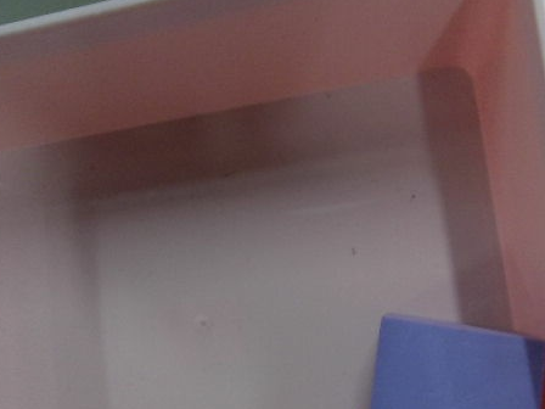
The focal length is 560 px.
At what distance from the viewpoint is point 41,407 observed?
30.7 cm

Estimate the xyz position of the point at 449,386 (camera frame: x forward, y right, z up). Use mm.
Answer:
(200, 65, -67)

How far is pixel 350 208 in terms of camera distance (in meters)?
0.279

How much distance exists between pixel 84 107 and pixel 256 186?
0.304 feet

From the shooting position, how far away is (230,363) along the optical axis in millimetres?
284

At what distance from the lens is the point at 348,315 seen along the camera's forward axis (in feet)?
0.893

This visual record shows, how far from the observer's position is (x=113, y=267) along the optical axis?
30.8 centimetres

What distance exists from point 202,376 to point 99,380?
0.189 ft

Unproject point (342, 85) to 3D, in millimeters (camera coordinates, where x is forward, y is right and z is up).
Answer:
(289, 36, 61)

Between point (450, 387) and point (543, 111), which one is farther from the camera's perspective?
point (450, 387)

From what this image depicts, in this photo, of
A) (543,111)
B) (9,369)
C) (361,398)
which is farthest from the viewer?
(9,369)

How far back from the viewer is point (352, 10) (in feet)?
0.725

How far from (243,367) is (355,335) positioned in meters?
0.059

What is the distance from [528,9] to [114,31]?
149 mm

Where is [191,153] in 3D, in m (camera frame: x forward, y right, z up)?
(0.306, -0.043, 0.027)

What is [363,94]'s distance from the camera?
28.6cm

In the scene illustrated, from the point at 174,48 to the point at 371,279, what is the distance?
13.8 centimetres

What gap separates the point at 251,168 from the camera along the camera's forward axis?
296 mm

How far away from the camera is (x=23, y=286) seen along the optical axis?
320 millimetres

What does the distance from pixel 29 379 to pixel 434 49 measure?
0.886 feet

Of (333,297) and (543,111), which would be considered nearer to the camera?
(543,111)

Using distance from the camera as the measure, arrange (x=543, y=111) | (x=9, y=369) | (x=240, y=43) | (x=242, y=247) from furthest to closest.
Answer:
(x=9, y=369)
(x=242, y=247)
(x=240, y=43)
(x=543, y=111)

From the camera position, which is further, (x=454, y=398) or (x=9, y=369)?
(x=9, y=369)
